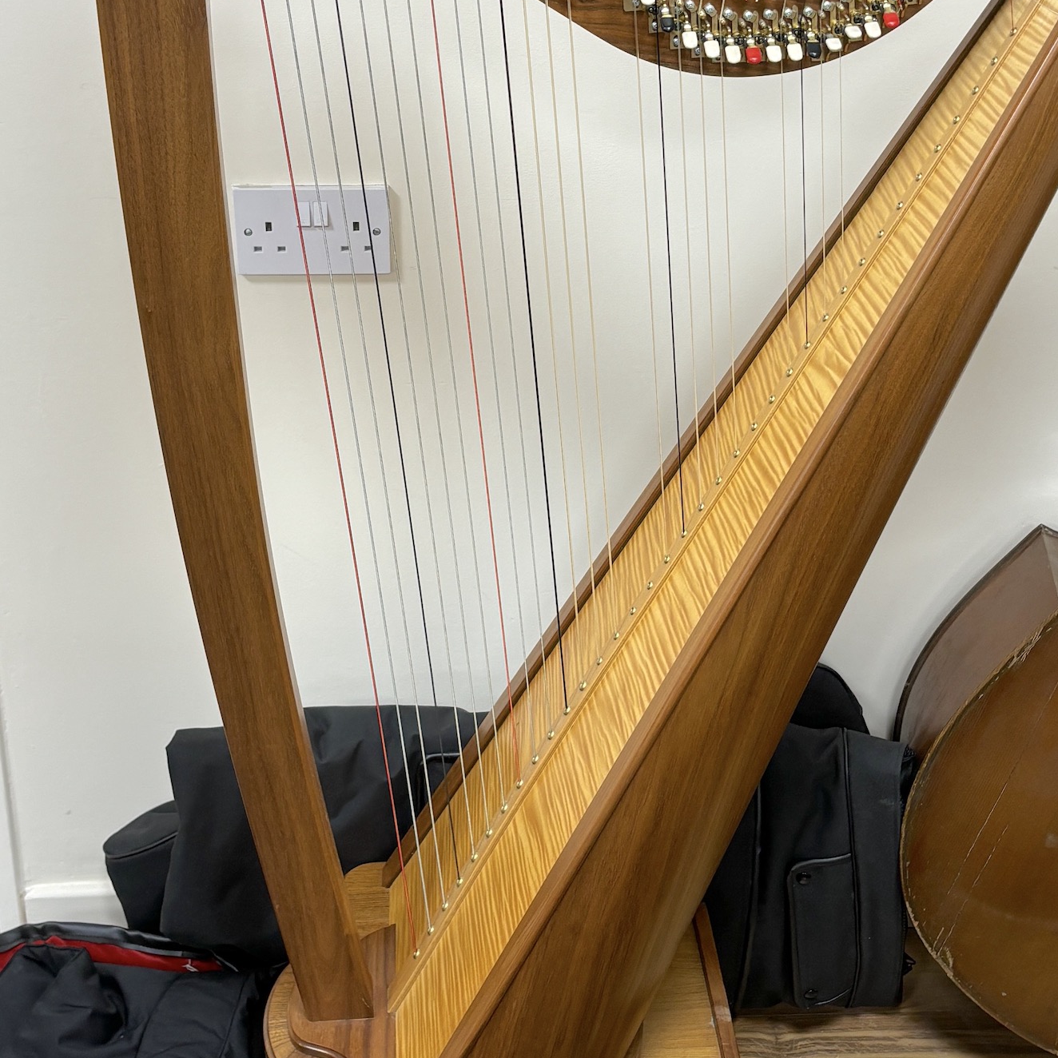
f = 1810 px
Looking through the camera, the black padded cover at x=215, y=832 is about 1.73 metres away.
